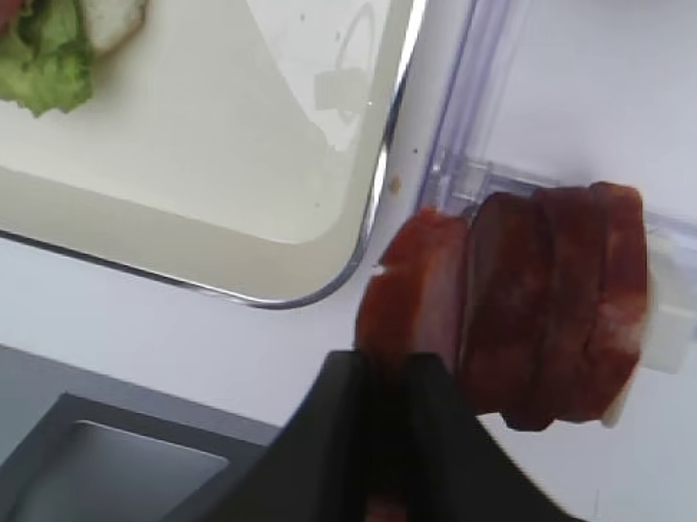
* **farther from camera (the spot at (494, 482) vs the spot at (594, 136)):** spot at (594, 136)
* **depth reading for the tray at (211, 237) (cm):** 22.2
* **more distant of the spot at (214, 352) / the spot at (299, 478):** spot at (214, 352)
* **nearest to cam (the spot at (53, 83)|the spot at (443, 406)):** spot at (443, 406)
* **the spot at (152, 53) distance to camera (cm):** 20.5
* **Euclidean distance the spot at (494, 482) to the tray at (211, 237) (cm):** 15.8
